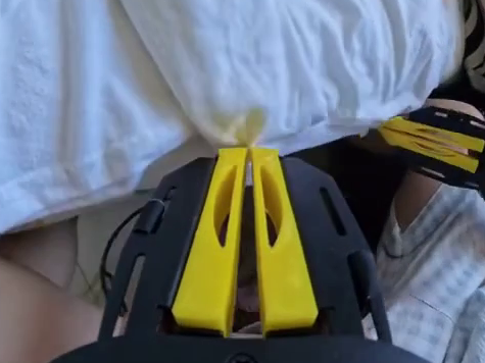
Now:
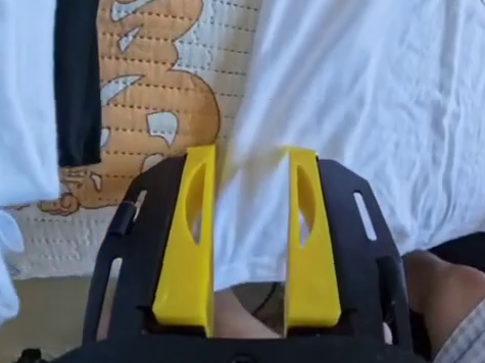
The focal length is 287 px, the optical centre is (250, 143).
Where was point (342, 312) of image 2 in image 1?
on the gripper
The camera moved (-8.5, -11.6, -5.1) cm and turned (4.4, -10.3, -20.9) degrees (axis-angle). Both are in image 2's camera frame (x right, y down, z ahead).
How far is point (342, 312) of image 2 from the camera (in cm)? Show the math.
Match in image 1: it moves with the camera, so can't triangulate
Depth by eye ≈ 6.2 cm
